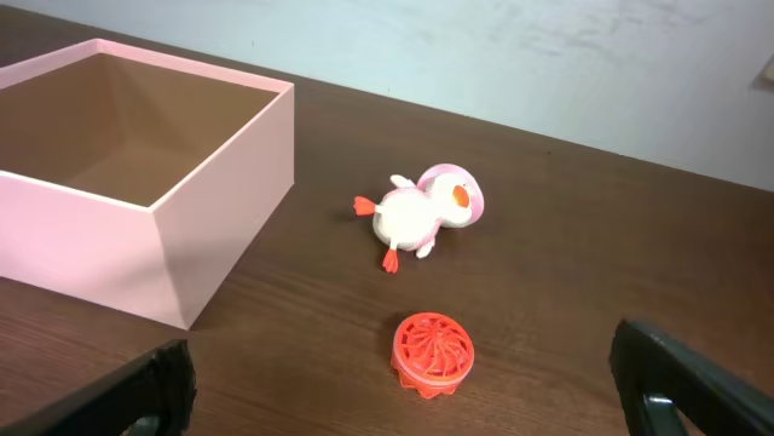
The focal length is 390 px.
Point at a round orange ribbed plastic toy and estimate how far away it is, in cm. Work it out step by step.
Location: (431, 343)
Edges: (395, 336), (467, 373)
Span in the image = √((467 − 395)² + (373 − 336)²) = 81 px
Actual span ≈ 4.9 cm
Depth = focal length × actual span ÷ span in the image = 390 × 4.9 ÷ 81 = 23.6 cm
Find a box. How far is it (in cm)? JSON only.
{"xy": [146, 133], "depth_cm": 39.3}
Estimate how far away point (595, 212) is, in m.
0.443
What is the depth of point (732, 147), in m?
0.544
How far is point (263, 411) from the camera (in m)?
0.225
